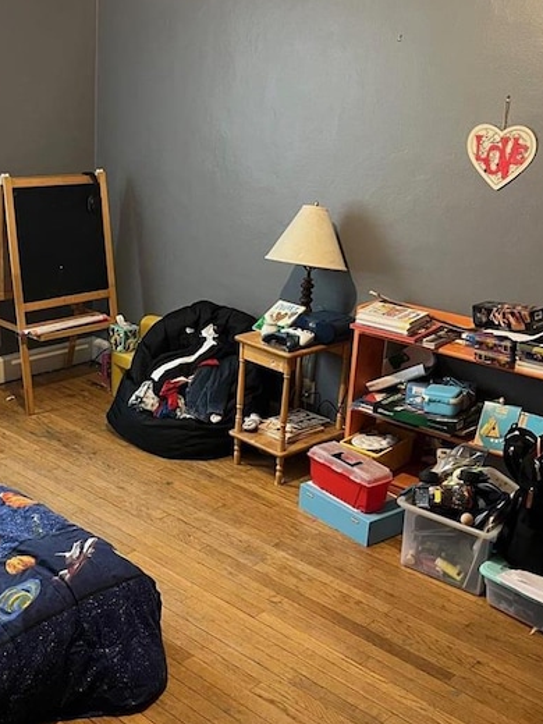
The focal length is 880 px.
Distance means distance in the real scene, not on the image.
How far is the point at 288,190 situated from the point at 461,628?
1993 mm

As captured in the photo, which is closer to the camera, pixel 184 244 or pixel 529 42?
pixel 529 42

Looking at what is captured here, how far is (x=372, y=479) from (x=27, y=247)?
2042 mm

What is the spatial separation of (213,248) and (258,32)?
103cm

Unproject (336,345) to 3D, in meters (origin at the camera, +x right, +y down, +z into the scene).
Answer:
(0.27, -0.07, 3.69)

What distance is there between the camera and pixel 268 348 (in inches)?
139

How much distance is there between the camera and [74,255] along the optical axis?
436 cm

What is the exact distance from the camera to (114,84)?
4.51 m

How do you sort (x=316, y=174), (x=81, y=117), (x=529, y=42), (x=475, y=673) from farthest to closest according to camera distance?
(x=81, y=117), (x=316, y=174), (x=529, y=42), (x=475, y=673)

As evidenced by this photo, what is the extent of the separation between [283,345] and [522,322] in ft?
2.97

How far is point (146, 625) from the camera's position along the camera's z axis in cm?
238

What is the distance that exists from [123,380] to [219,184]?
104 centimetres

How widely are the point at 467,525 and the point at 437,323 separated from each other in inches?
33.1

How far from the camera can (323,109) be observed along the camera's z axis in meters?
3.72

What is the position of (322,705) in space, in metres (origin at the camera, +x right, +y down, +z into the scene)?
(0.13, 0.92, 2.44)

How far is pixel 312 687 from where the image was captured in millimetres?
2505

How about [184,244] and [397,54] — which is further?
[184,244]

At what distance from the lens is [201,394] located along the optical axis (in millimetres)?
3857

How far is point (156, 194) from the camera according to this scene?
445cm

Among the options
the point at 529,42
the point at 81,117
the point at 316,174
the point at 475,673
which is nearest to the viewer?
the point at 475,673

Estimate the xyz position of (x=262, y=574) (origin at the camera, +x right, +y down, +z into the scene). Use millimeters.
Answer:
(-33, 713, 3017)

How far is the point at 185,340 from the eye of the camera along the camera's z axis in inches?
163
